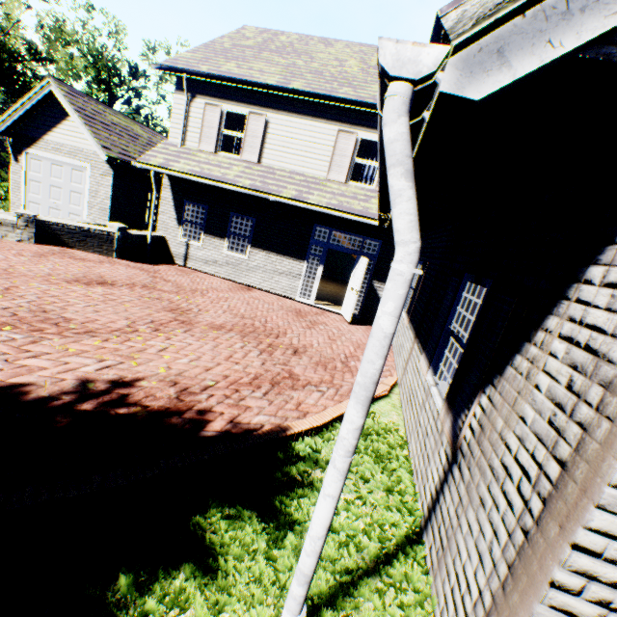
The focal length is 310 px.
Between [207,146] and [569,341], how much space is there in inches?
497

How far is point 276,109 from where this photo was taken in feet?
35.4

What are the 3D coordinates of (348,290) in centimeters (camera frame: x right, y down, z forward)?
(146, -65, 1123)

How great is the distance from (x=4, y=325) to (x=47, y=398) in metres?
2.11

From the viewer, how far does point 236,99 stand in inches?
434

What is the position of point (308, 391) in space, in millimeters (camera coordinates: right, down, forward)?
(8, 1397, 5168)

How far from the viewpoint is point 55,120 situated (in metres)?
12.7

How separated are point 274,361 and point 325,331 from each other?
3305 mm

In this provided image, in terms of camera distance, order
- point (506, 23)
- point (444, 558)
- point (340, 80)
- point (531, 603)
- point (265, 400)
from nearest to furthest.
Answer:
point (506, 23)
point (531, 603)
point (444, 558)
point (265, 400)
point (340, 80)

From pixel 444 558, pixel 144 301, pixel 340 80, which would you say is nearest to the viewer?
pixel 444 558

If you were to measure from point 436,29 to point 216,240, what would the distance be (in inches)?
466

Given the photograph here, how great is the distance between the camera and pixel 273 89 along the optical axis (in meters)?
10.3

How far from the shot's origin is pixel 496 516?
6.57 ft

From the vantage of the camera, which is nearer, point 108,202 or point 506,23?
point 506,23

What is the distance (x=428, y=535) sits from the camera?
2904 millimetres

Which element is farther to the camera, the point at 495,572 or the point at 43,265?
the point at 43,265

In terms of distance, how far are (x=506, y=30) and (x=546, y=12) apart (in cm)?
14

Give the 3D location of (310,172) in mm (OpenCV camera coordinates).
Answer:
(85, -4836, 10938)

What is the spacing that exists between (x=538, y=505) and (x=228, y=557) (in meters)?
2.10

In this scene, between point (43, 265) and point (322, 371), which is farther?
point (43, 265)

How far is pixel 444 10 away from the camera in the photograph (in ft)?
3.76

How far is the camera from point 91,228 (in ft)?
32.4

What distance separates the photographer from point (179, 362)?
4855 millimetres
